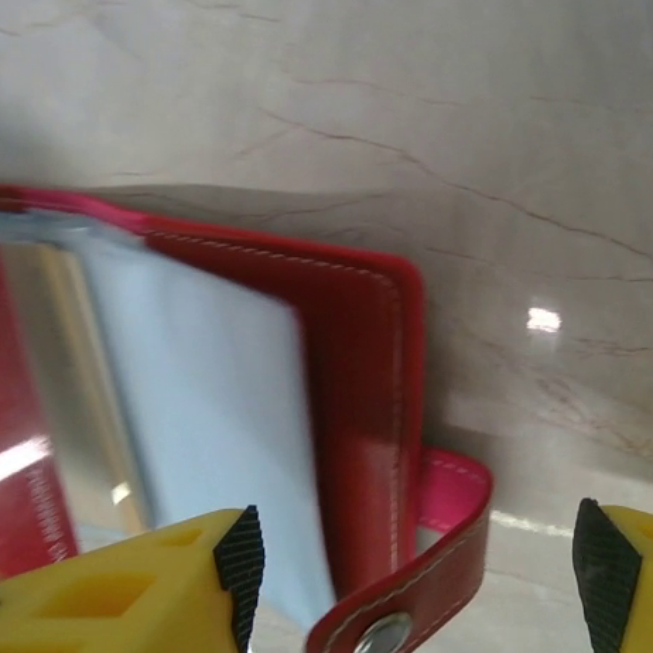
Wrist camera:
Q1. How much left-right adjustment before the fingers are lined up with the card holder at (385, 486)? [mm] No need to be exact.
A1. Left 6 mm

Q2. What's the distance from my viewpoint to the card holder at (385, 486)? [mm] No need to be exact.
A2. About 113 mm

